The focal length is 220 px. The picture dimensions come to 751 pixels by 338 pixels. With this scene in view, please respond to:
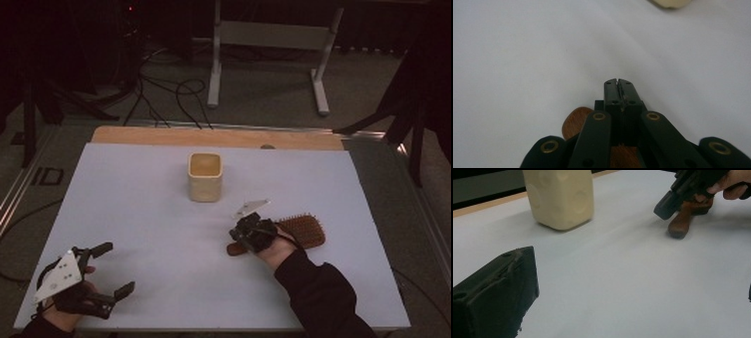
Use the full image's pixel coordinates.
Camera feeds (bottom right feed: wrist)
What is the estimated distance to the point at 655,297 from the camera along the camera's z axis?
0.709 feet

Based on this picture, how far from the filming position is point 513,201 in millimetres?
470

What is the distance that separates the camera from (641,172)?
656mm

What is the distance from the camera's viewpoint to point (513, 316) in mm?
79

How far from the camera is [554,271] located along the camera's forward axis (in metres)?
0.261

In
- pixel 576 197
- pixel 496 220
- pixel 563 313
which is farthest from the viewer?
pixel 496 220

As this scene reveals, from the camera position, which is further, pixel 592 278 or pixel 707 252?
pixel 707 252

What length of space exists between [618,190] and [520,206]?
0.219 m

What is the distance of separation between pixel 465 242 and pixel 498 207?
5.36 inches

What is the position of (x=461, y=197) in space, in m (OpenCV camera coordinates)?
(-0.973, -0.398, 1.591)

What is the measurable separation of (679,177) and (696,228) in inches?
3.46

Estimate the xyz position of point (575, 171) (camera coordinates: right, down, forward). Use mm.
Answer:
(-37, -116, 304)

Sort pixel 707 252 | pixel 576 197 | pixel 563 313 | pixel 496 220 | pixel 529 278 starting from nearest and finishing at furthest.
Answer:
pixel 529 278 → pixel 563 313 → pixel 707 252 → pixel 576 197 → pixel 496 220

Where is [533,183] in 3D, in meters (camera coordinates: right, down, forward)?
(-0.098, -0.102, 0.318)

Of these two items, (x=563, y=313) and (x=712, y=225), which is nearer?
(x=563, y=313)

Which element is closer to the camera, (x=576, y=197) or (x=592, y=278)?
(x=592, y=278)

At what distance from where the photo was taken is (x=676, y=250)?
28.9 cm

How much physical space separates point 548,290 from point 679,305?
0.135m

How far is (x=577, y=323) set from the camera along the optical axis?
19.6 cm

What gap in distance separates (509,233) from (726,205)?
410 mm

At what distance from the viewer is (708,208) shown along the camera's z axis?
1.266 ft

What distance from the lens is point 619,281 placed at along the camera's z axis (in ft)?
0.788

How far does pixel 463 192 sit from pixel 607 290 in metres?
1.728
